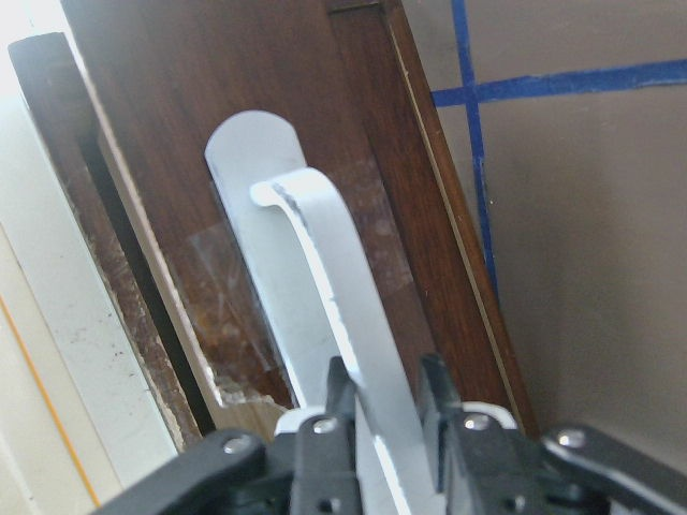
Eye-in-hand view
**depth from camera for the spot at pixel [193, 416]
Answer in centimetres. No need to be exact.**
24 cm

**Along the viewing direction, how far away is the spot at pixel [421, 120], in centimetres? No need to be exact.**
30 cm

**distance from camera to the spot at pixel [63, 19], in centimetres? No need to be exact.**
14 cm

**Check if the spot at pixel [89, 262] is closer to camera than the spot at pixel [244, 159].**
No

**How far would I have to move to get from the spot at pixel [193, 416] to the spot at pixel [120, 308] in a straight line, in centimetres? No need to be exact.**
6 cm

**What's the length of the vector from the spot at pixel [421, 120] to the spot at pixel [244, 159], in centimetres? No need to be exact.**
17 cm

